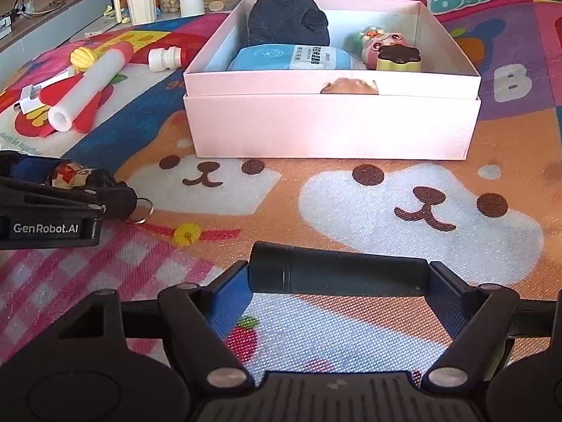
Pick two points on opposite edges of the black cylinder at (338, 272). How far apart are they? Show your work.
Actual size ≈ 1.6 cm
Opposite edges: (337, 295), (339, 251)
Apparent size = √((339 - 337)² + (295 - 251)²) = 44 px
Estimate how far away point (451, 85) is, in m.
0.23
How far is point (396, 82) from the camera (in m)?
0.23
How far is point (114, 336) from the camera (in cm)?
6.1
